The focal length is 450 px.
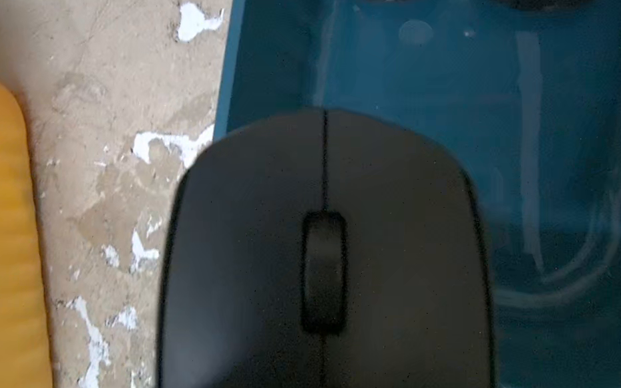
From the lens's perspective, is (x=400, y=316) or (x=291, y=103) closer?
(x=400, y=316)

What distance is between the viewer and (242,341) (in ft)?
0.245

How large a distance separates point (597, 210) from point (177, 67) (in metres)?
0.218

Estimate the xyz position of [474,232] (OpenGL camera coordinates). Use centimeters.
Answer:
(2.6, -0.6, -7.3)

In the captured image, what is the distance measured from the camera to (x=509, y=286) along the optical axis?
19.1cm

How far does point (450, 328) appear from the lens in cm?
7.1

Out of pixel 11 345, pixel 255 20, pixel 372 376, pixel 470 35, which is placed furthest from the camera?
pixel 11 345

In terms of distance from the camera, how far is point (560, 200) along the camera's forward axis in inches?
7.31

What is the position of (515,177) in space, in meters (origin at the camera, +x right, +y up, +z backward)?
(0.088, 0.007, -0.192)

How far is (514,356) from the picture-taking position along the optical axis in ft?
0.499

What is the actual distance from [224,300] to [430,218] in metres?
0.036

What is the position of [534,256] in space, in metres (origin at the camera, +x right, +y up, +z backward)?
(0.093, -0.023, -0.190)

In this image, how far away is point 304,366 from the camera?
0.073 metres

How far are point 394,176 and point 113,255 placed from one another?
0.781ft

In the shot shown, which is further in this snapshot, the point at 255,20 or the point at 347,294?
the point at 255,20

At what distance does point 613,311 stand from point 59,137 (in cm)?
30.3

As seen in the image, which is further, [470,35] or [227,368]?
[470,35]

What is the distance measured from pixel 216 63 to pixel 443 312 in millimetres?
207

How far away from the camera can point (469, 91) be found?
198 millimetres

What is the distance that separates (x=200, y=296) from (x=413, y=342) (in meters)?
0.035

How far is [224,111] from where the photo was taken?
167 millimetres

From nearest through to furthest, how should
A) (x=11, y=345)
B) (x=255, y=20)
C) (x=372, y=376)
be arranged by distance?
(x=372, y=376), (x=255, y=20), (x=11, y=345)

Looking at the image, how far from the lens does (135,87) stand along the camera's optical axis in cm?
26.5
